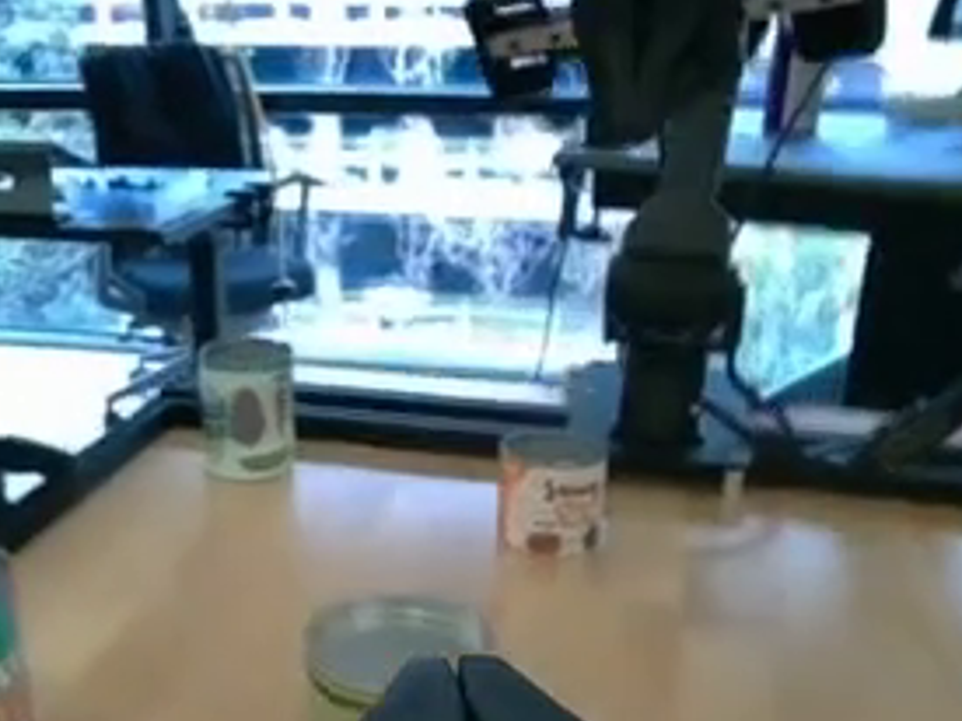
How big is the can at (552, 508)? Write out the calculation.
Physical size ≈ 7.4 cm
Endpoints: (552, 432), (552, 554)
Apparent size = 554 - 432 = 122 px
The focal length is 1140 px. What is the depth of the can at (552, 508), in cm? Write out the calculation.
Distance from the camera = focal length × physical size / apparent size = 1140 × 7.4 / 122 = 69.1 cm
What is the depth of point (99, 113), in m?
3.040
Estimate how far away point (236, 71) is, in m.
2.897
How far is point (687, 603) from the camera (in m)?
0.623
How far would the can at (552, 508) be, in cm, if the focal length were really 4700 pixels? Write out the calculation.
Distance from the camera = focal length × physical size / apparent size = 4700 × 7.4 / 122 = 285.1 cm
